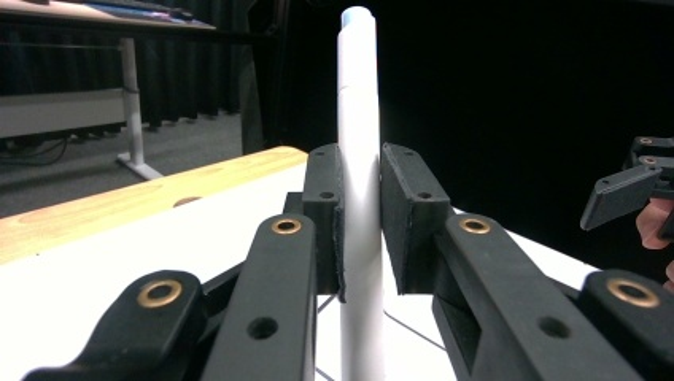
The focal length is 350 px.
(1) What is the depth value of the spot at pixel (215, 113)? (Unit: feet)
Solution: 8.2 ft
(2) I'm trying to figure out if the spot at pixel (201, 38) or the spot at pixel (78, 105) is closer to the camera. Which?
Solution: the spot at pixel (201, 38)
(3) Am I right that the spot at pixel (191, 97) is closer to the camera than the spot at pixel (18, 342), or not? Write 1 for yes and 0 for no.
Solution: 0
